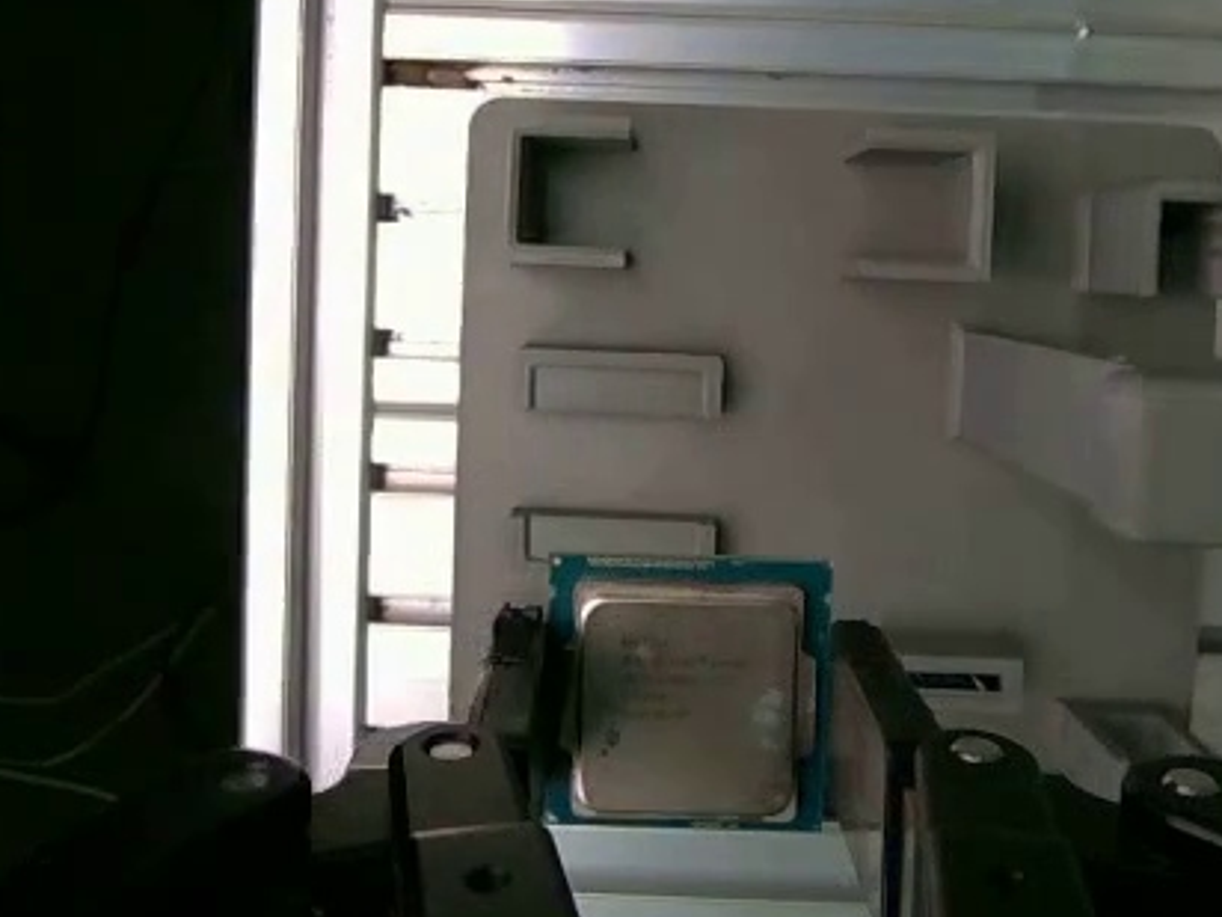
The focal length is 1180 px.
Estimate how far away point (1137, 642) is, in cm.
34.2
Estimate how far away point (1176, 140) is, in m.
0.339
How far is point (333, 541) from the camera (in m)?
0.351
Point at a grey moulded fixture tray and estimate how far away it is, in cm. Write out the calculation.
Location: (1173, 455)
Edge pixels: (1096, 518), (1125, 364)
Size in the image = √((1125 - 1096)² + (518 - 364)²) = 157 px
Actual size ≈ 2.9 cm
Depth = focal length × actual size / size in the image = 1180 × 2.9 / 157 = 21.8 cm
